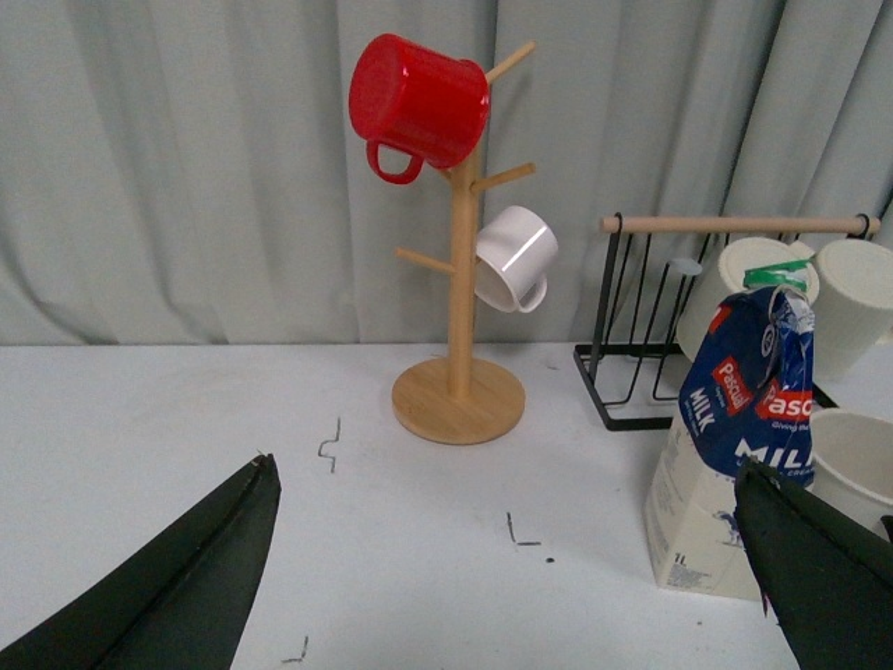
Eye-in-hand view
Q: How far do I shift left or right to line up with the cup at (516, 244)? Answer in a sentence.
A: It's 51 mm to the right.
Q: Distance from the jaw tips to the cup at (516, 244) along the approach axis? Tell me briefly.
A: 373 mm ahead.
